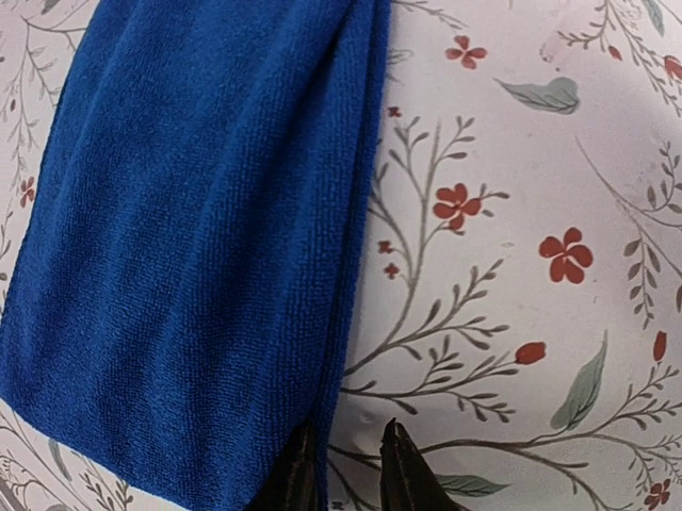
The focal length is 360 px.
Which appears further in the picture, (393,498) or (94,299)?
(94,299)

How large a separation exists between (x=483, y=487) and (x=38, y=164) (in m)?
0.213

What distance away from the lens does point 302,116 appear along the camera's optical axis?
99 mm

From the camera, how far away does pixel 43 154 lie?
4.72 inches

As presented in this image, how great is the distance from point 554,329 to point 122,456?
14.7 cm

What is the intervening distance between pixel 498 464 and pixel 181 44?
0.174 meters

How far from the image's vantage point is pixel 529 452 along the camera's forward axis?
8.8 cm

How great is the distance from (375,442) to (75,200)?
12.7cm

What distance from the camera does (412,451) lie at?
7.5cm

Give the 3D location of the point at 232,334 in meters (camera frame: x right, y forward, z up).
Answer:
(-0.031, 0.096, -0.023)

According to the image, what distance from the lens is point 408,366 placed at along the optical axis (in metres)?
0.095

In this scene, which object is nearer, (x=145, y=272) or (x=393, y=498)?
(x=393, y=498)

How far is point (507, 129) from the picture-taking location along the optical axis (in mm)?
94

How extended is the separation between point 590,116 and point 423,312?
0.265 feet

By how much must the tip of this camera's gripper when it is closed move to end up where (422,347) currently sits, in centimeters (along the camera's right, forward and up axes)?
(2.0, 0.1, 2.7)

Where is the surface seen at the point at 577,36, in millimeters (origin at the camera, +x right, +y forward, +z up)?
(80, 91, 74)

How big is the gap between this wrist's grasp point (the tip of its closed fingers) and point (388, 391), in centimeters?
1.8

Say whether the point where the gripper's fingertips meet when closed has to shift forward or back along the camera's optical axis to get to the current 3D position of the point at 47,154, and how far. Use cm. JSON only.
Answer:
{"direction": "forward", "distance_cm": 2.4}

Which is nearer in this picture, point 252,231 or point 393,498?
point 393,498

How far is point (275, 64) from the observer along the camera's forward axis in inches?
3.75

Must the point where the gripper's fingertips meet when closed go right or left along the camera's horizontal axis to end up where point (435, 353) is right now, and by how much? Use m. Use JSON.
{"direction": "right", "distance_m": 0.024}

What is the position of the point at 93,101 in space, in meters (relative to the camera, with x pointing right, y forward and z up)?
(-0.096, 0.109, 0.058)

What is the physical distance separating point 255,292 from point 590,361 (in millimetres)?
100

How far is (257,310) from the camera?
0.316 ft

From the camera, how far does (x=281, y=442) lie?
0.090 m
